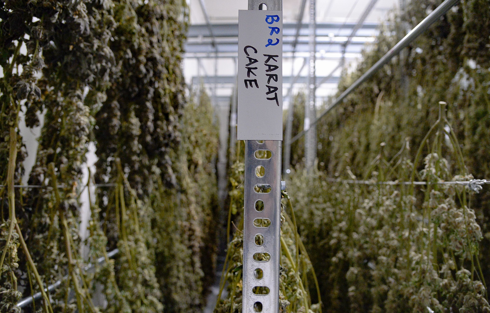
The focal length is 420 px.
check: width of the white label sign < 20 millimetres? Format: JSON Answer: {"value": false}
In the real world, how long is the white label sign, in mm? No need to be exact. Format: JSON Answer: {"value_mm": 150}
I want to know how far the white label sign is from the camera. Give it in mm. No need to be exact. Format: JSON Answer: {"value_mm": 487}
